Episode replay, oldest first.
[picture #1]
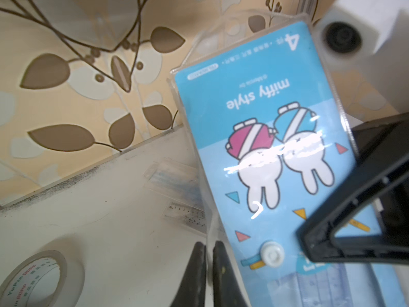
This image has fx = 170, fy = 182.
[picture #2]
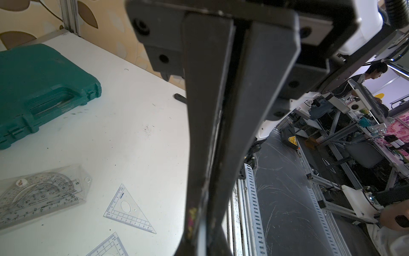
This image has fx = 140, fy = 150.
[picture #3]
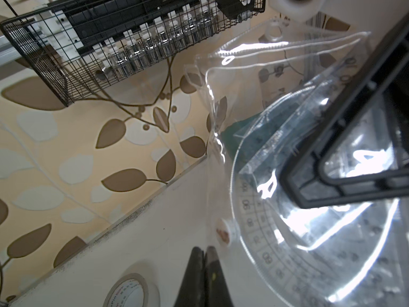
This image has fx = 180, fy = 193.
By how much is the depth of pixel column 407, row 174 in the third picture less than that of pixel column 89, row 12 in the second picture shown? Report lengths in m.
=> 0.501
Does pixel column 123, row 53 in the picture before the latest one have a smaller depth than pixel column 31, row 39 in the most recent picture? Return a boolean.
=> False
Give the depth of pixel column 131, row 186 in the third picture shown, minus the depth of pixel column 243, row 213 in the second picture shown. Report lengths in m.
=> 0.077
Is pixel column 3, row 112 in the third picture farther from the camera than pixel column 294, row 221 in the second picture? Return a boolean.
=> False
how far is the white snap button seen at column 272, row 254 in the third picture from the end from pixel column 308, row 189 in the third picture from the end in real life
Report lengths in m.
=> 0.037
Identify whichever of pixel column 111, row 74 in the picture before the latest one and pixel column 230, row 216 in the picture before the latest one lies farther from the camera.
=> pixel column 111, row 74 in the picture before the latest one
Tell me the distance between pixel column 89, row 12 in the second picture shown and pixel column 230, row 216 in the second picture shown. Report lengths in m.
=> 0.878
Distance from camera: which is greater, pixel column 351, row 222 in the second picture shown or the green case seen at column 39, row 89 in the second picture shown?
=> pixel column 351, row 222 in the second picture shown
